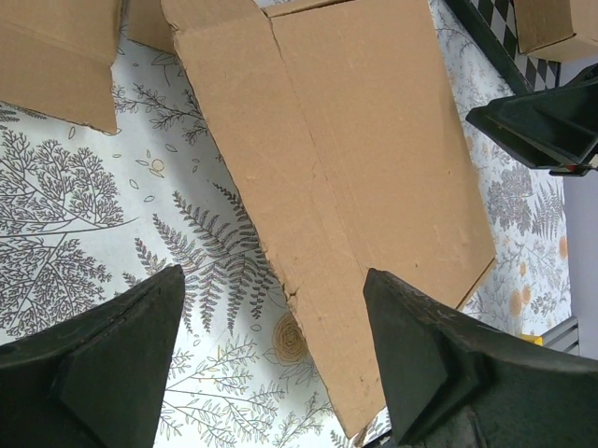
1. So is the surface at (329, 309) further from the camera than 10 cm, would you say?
yes
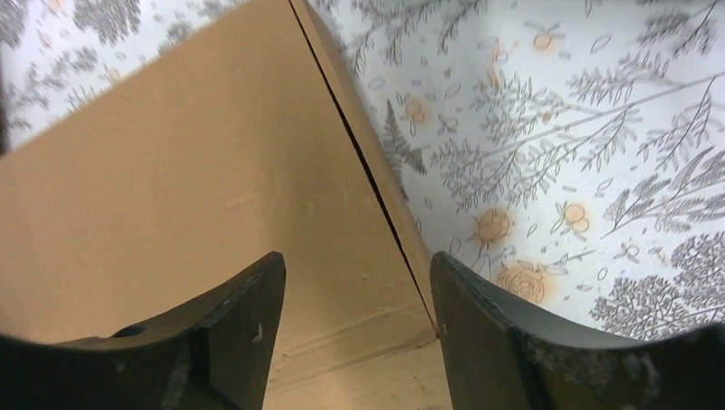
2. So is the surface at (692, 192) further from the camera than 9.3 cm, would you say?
yes
